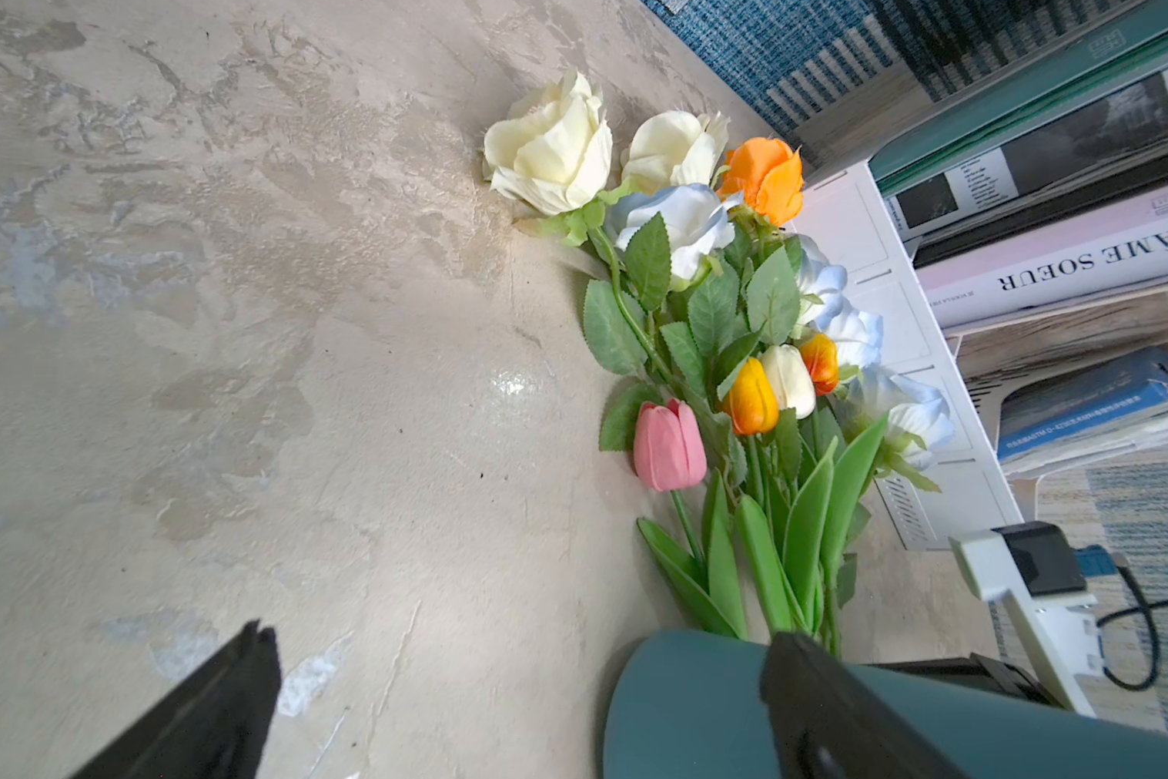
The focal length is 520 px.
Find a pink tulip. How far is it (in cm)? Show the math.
Pixel: (667, 433)
Edge pixels: (634, 450), (701, 440)
Size in the image = sqrt((701 - 634)^2 + (450 - 440)^2) = 68 px
True size: about 3.4 cm
Depth = focal length * true size / size in the image = 520 * 3.4 / 68 = 26.0 cm
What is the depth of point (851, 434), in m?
0.402
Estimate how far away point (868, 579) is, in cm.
41.5
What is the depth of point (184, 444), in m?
0.163
